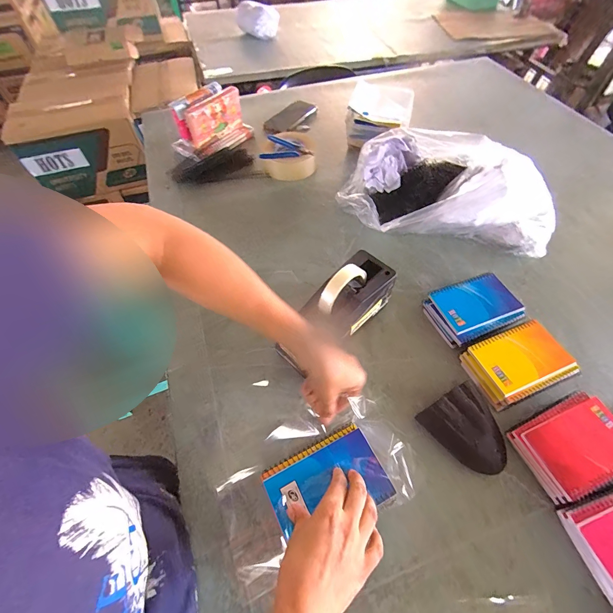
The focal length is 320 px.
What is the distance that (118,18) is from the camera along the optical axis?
1764 mm

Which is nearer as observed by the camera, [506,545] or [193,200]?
[506,545]

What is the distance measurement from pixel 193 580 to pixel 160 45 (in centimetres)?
239.6

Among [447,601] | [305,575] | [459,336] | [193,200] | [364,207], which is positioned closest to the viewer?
[305,575]

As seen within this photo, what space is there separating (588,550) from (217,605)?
16.37 inches

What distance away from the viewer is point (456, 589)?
0.35 metres

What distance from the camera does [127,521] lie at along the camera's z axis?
243mm

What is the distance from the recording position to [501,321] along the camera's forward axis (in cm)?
51.4

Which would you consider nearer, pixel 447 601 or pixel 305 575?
pixel 305 575

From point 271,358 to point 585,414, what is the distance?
17.49 inches

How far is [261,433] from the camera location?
17.65 inches

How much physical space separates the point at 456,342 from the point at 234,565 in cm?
42.6

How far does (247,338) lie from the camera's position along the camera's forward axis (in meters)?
0.53

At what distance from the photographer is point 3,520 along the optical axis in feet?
0.53

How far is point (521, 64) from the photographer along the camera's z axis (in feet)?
6.57

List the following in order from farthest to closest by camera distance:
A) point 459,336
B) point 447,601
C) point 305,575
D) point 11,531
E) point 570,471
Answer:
point 459,336, point 570,471, point 447,601, point 305,575, point 11,531

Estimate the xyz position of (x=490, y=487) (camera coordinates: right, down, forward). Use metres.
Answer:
(0.235, 0.232, 0.406)

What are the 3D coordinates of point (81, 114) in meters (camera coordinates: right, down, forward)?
(-0.930, -0.797, 1.312)

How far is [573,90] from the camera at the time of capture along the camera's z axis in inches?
76.73

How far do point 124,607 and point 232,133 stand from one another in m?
0.95

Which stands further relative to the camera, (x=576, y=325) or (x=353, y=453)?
(x=576, y=325)

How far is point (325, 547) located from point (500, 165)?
62.0 cm

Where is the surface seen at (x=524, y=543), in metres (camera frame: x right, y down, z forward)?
(0.259, 0.281, 0.376)
